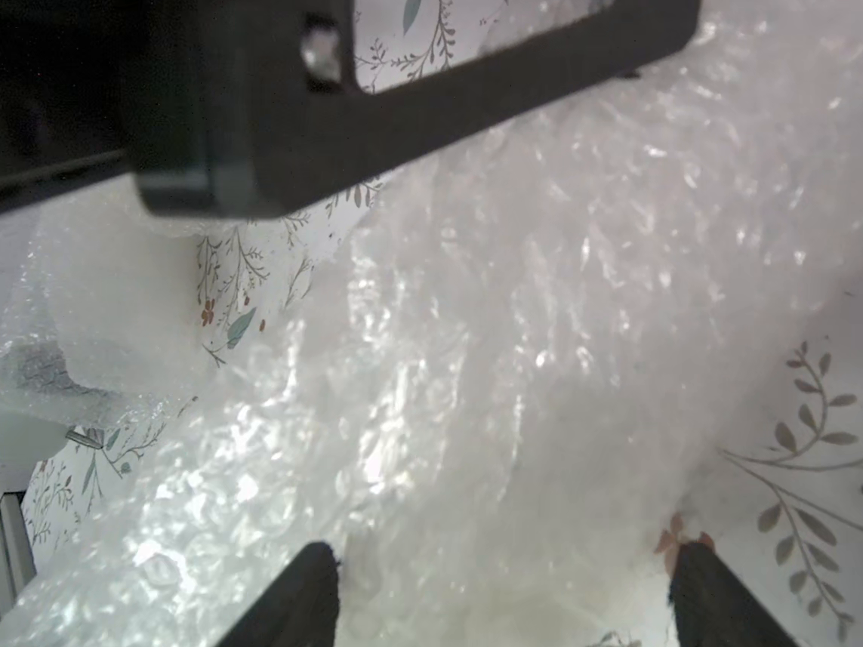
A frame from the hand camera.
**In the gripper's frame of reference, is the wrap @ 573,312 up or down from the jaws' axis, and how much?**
Up 4.4 centimetres.

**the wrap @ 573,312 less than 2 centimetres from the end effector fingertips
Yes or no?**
No.

